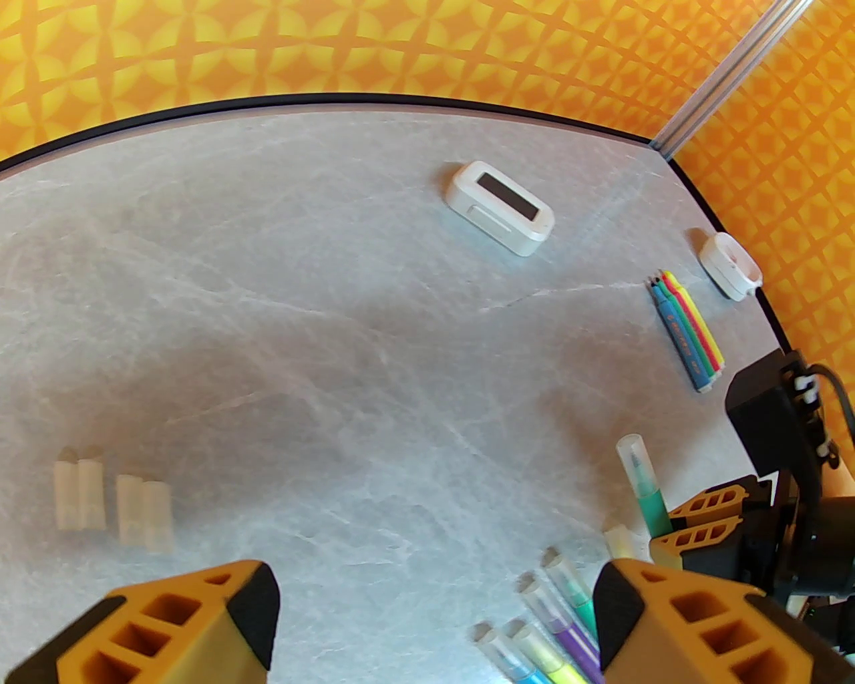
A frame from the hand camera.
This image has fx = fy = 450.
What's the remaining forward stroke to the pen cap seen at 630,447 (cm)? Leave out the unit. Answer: 11
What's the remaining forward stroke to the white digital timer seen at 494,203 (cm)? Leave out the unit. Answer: 29
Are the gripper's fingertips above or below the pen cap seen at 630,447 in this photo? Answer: below
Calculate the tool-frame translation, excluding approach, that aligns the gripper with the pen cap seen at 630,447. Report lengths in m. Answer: right by 0.12, down by 0.06
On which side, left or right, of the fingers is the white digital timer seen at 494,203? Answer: right
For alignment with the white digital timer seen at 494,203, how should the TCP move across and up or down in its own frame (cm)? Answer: right by 7, up by 4
